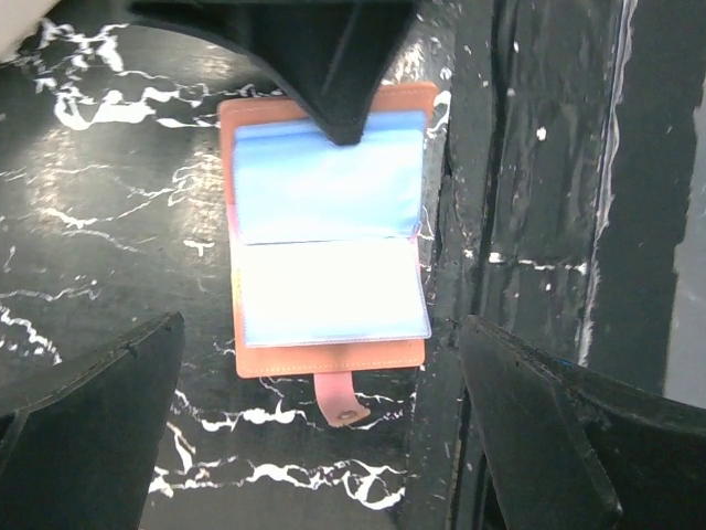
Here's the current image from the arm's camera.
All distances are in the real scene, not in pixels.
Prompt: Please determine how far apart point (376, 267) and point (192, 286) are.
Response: about 4.0 inches

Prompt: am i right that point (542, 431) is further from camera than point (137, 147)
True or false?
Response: false

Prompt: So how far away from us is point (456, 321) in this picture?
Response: about 11.4 inches

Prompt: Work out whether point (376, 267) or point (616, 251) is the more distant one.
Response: point (616, 251)

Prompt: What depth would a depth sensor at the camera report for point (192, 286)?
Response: about 10.3 inches

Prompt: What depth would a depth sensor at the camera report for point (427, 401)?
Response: about 11.2 inches

